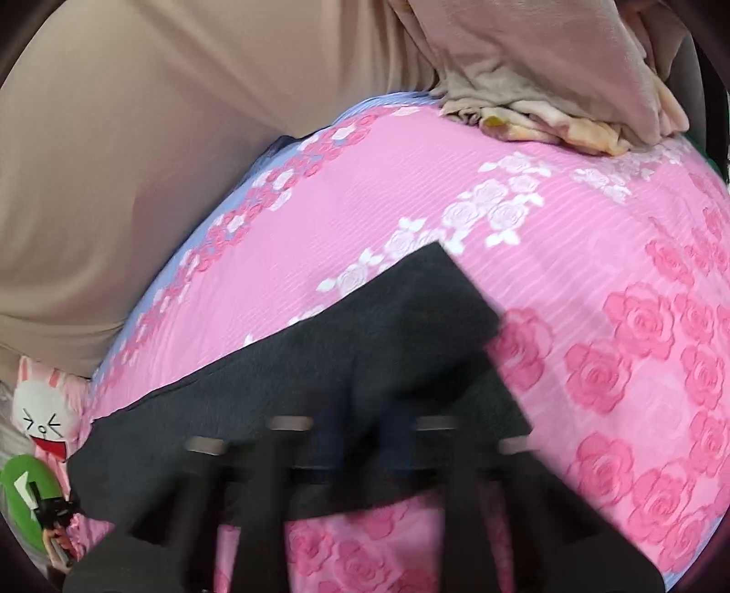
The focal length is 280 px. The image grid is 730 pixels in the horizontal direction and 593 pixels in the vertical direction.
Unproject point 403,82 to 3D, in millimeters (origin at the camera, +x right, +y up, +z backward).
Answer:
(62, 365, -367)

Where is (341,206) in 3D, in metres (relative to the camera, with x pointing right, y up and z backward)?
(-0.022, 0.084, -0.246)

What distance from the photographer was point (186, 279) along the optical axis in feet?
1.203

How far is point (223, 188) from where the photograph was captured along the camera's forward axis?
453 mm

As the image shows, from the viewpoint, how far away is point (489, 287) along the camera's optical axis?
134mm

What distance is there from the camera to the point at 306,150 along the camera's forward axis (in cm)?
37.8

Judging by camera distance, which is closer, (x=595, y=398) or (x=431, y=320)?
(x=595, y=398)

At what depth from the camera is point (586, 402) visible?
0.081 m

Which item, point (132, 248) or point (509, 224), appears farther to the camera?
point (132, 248)

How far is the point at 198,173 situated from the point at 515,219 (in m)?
0.486

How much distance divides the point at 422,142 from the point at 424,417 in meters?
0.256

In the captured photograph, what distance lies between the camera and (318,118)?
15.39 inches

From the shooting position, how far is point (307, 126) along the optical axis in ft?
1.298

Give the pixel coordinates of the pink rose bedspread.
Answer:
(570, 255)

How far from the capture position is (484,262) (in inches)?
5.61

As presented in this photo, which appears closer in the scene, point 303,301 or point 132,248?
point 303,301

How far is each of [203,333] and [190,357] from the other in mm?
30

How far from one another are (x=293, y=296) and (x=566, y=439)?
0.635ft
